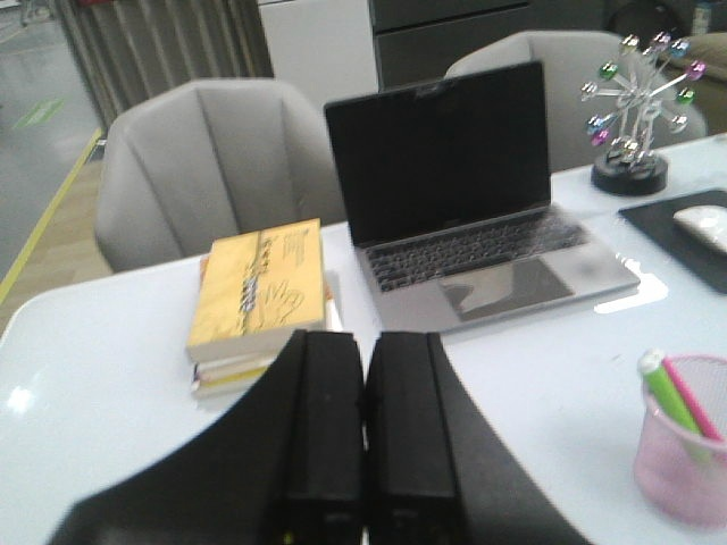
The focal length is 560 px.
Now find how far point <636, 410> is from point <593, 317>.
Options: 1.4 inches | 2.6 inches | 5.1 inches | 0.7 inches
5.1 inches
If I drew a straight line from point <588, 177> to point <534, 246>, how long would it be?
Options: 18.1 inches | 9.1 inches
9.1 inches
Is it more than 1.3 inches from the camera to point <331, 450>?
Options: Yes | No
Yes
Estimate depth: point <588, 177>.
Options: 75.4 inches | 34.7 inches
34.7 inches
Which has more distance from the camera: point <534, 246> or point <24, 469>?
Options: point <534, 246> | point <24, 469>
point <534, 246>
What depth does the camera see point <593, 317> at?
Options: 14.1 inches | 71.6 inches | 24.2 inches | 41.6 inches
24.2 inches
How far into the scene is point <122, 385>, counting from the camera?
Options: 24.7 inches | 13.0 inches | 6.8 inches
24.7 inches
